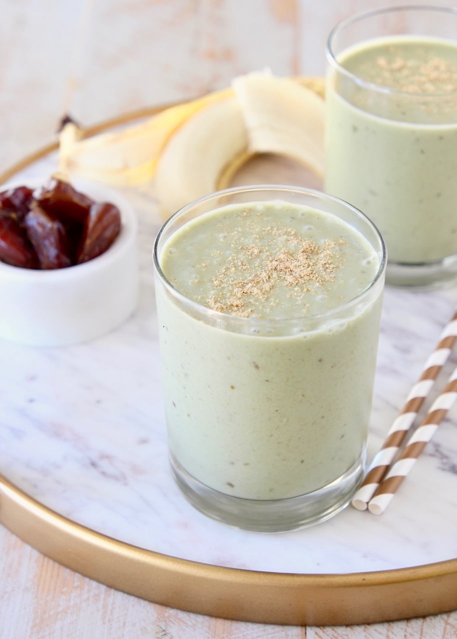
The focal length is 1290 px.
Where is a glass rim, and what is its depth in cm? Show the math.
Pixel: (269, 320)
Endpoints: (154, 259), (386, 257)
Apparent span = √((386 − 154)² + (259 − 257)²) = 232 px
True span ≈ 7.4 cm
Depth = focal length × true span / apparent span = 1290 × 7.4 / 232 = 41.1 cm
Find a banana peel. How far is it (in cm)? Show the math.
Pixel: (204, 139)
Endpoints: (60, 171), (323, 108)
Apparent span = √((323 − 60)² + (171 − 108)²) = 270 px
True span ≈ 13.5 cm
Depth = focal length × true span / apparent span = 1290 × 13.5 / 270 = 64.5 cm
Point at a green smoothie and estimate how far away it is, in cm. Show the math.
Pixel: (269, 347)
Endpoints: (266, 497), (269, 203)
Apparent span = √((269 − 266)² + (497 − 203)²) = 294 px
True span ≈ 9.7 cm
Depth = focal length × true span / apparent span = 1290 × 9.7 / 294 = 42.6 cm
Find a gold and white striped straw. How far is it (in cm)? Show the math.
Pixel: (405, 417)
Endpoints: (357, 508), (455, 313)
Apparent span = √((455 − 357)² + (508 − 313)²) = 218 px
True span ≈ 8.4 cm
Depth = focal length × true span / apparent span = 1290 × 8.4 / 218 = 49.7 cm
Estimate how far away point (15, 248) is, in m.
0.533
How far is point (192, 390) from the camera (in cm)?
42.9
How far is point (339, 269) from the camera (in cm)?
42.5
